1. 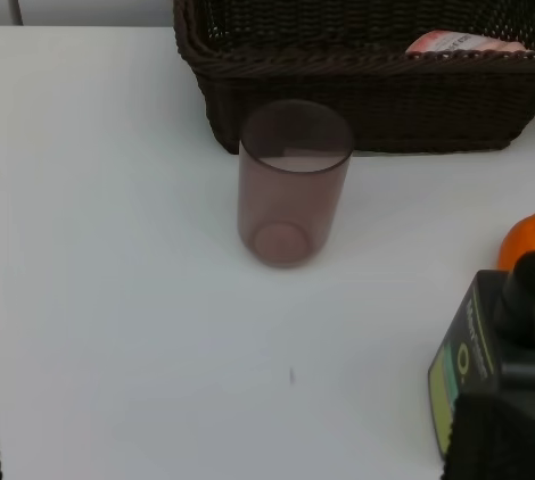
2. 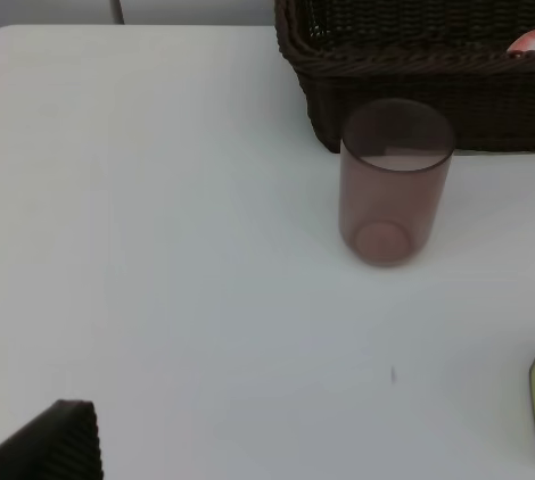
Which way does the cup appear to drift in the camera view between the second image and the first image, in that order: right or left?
left
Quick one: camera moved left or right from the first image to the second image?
left
